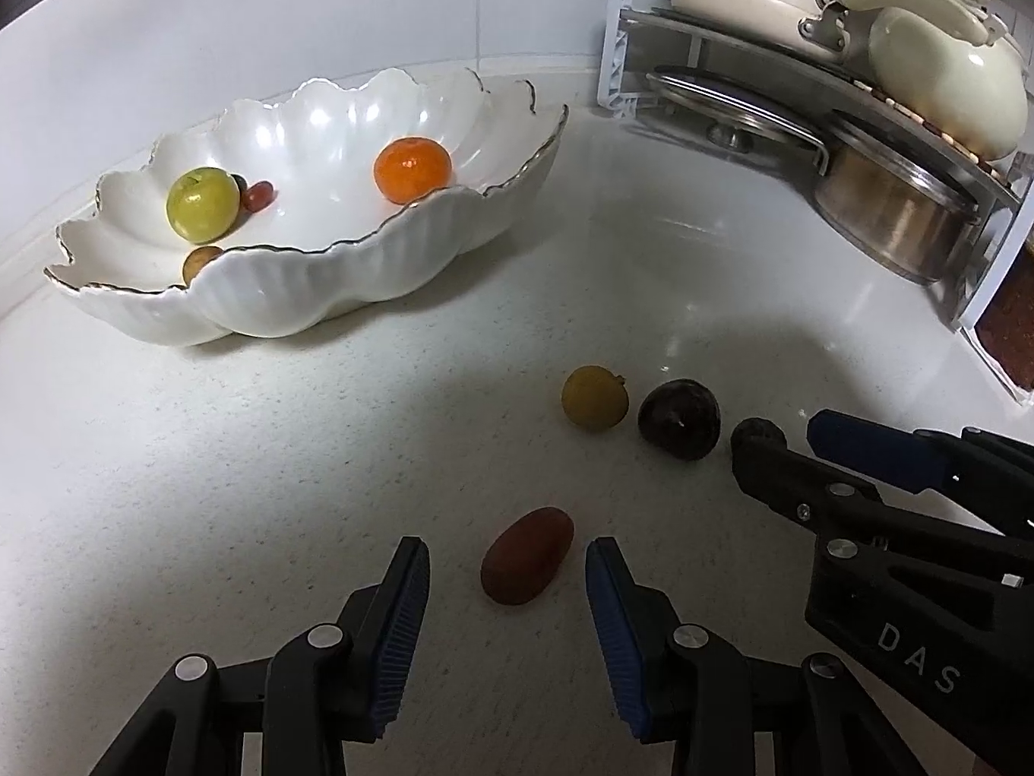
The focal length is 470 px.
[request] Measure the red-brown oval fruit seen at column 526, row 556 for me, longest side. Roughly is fine.
[reply] 0.03 meters.
[request] Out of the white scalloped bowl and the green fruit seen at column 201, row 203, which is closer in?
[reply] The green fruit.
[request] How wide is the red-brown oval fruit seen at column 526, row 556, so I know how far to open the claw? Roughly is fine.
[reply] 0.02 meters.
[request] Need depth of the red-brown oval fruit seen at column 526, row 556 from the camera. Roughly is fine.
[reply] 0.12 meters.
